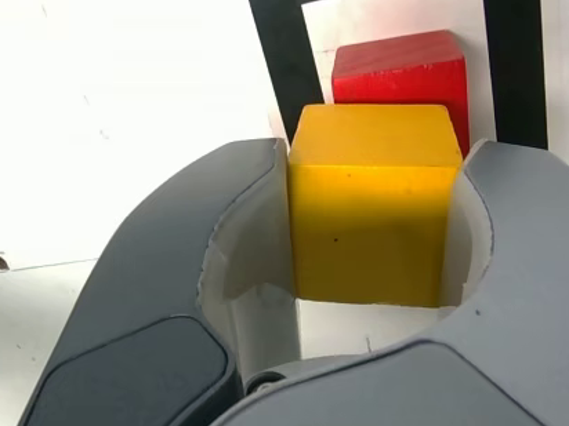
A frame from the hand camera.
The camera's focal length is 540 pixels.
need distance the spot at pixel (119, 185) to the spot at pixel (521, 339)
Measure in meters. 0.21 m.
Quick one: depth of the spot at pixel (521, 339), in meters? 0.06 m.
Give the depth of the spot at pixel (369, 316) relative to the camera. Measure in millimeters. 259 mm.
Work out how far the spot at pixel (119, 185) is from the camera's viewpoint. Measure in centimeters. 24 cm.
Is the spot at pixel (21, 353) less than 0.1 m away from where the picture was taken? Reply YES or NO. NO.
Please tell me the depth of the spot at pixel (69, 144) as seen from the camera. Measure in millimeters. 234 mm.
